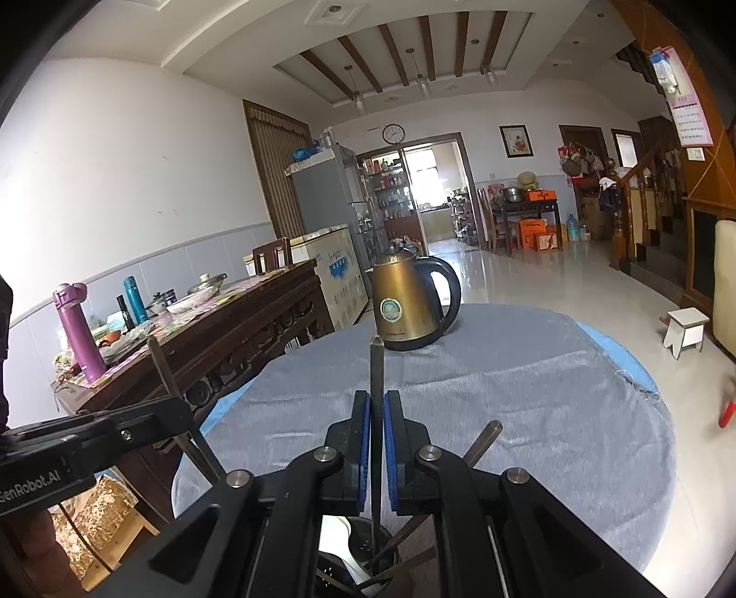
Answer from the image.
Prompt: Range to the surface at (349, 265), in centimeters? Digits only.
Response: 250.7

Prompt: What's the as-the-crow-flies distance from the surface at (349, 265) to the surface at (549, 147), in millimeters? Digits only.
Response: 3846

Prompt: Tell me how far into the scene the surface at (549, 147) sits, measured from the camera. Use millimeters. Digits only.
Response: 3197

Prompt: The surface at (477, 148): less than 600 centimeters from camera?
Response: Yes

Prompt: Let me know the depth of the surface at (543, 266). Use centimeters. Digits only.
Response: 273.6

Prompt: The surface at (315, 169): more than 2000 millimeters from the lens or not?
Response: Yes

